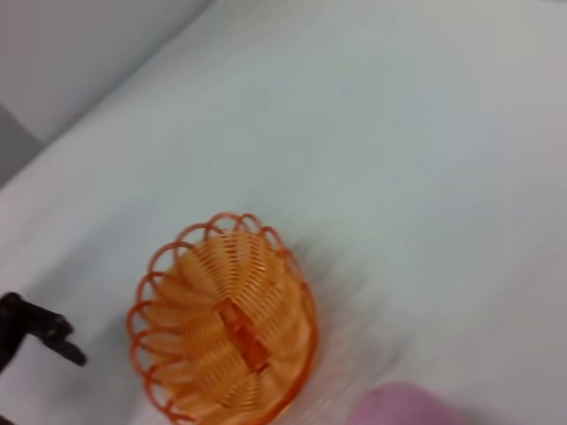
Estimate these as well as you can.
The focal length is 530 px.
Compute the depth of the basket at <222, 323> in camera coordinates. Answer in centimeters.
roughly 38.1 cm
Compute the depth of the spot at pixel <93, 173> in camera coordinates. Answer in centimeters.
roughly 65.7 cm
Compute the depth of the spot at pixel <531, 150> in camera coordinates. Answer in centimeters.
roughly 36.2 cm
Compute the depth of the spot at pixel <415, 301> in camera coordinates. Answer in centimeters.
roughly 33.1 cm
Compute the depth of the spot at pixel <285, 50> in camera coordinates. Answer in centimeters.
roughly 62.5 cm
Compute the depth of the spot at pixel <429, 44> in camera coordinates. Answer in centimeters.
roughly 49.8 cm
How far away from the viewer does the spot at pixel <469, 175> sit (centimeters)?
roughly 37.4 cm
